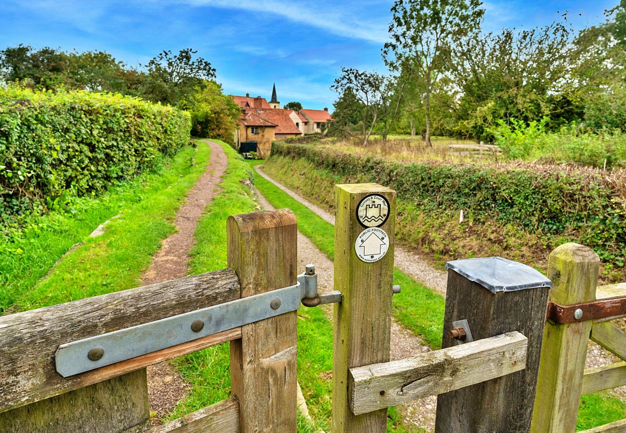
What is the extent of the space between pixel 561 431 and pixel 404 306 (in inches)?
188

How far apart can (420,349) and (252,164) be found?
34.2 metres

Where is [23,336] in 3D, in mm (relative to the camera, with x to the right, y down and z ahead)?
(-723, 300, 873)

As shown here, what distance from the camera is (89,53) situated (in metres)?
47.2

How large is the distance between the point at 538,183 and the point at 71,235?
9423 mm

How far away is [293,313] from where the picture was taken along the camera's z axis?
130 cm

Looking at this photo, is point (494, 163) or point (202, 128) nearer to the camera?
point (494, 163)

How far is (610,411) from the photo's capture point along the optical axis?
400 centimetres

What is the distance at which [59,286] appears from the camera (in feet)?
14.4

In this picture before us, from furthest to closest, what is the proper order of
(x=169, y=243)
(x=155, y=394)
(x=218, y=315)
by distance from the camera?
(x=169, y=243) → (x=155, y=394) → (x=218, y=315)

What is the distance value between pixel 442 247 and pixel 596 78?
17289 mm

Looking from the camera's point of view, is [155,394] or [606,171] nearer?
[155,394]

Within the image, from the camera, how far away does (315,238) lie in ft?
35.0

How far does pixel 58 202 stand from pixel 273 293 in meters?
8.01

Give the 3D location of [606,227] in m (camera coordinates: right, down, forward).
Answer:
(5.49, 0.20, 6.52)

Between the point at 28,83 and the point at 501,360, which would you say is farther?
the point at 28,83

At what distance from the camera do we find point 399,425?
12.2 feet

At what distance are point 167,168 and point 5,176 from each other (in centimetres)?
925

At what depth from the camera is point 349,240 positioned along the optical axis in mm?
1331

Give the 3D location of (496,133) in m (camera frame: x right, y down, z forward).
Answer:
(6.81, -3.07, 12.99)

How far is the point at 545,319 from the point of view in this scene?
5.33 feet

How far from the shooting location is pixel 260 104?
7862 centimetres

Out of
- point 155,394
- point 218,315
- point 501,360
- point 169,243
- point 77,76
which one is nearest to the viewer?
point 218,315
